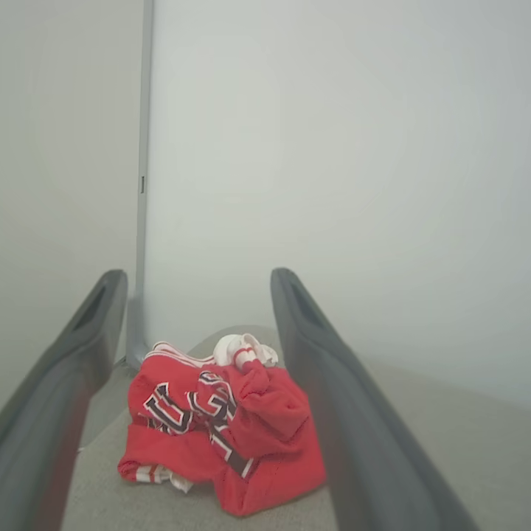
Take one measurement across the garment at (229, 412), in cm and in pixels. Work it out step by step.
True size ≈ 12.8 cm
Edge pixels: (218, 496), (240, 341)
Size in the image = sqrt((240 - 218)^2 + (496 - 341)^2) = 157 px
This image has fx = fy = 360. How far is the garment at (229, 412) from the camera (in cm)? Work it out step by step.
Depth = focal length * true size / size in the image = 360 * 12.8 / 157 = 29.4 cm
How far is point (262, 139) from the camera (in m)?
0.65
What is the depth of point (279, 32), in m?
0.59
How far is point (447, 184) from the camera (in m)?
0.53
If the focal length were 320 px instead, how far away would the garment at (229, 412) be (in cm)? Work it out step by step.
Depth = focal length * true size / size in the image = 320 * 12.8 / 157 = 26.1 cm
